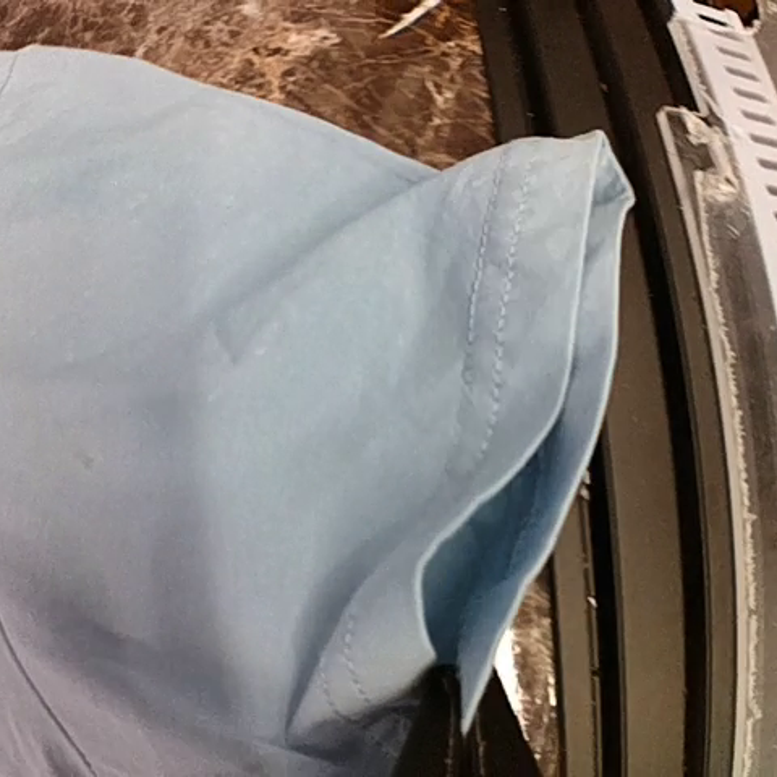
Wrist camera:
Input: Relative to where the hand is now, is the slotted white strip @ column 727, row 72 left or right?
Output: right
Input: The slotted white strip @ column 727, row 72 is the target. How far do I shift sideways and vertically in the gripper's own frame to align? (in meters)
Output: right by 0.104 m / up by 0.130 m
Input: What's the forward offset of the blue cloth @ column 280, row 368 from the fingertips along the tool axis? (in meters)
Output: 0.047 m
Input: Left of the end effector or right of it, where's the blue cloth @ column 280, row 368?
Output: left
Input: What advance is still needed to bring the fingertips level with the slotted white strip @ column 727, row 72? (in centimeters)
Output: 14.8 cm
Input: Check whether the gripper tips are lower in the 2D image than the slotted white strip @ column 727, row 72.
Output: yes
